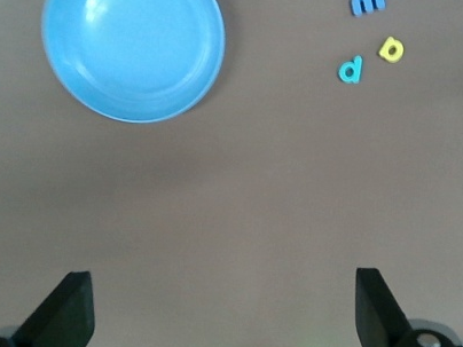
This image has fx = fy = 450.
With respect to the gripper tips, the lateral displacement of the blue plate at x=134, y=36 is 0.127 m to the left.
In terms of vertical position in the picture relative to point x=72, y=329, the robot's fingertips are further up.
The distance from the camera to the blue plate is 0.504 m.
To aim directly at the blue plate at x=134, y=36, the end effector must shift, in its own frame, up.
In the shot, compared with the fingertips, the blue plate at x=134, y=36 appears higher.
